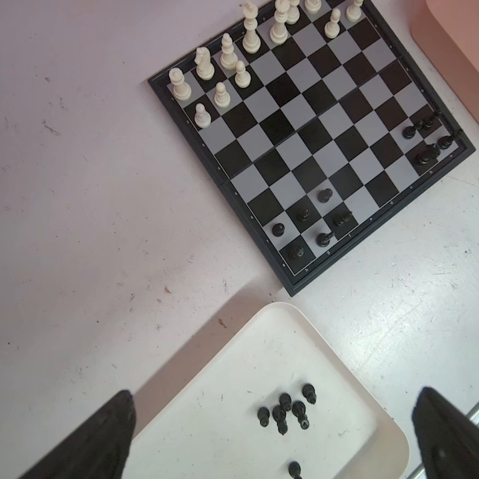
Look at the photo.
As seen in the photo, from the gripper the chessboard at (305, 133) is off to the right.
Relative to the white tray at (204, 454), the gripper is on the right.
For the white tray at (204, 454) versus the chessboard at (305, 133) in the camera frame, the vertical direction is down.
